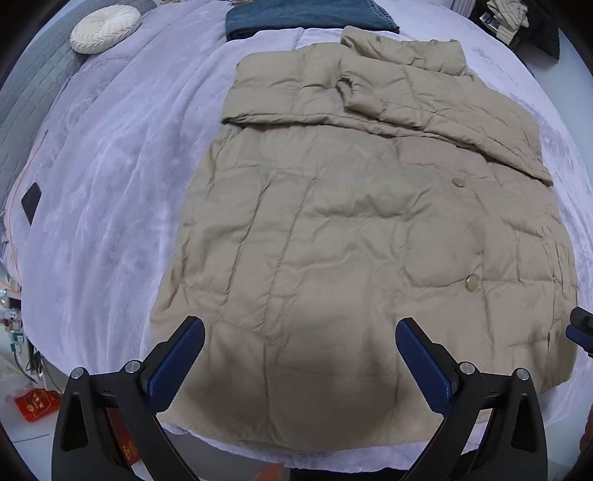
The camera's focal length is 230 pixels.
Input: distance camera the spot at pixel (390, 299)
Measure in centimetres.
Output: 16.6
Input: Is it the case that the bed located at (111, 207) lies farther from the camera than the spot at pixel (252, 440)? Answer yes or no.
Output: Yes.
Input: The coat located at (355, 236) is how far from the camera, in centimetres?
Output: 18.3
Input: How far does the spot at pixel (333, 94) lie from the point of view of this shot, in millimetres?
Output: 231
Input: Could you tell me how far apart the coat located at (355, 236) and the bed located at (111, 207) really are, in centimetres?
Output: 30.4
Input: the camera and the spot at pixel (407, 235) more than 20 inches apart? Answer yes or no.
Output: No.
